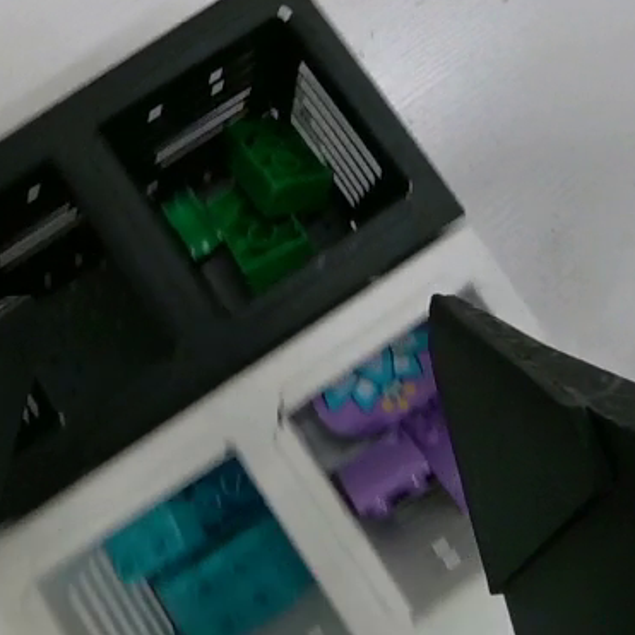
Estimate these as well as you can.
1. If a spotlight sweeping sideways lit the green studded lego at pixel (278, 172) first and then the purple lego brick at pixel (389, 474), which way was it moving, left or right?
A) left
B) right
B
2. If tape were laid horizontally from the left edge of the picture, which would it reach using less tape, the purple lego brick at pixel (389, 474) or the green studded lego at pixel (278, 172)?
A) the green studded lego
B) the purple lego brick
A
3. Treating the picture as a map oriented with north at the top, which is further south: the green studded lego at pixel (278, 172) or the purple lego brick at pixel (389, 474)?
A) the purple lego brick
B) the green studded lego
A
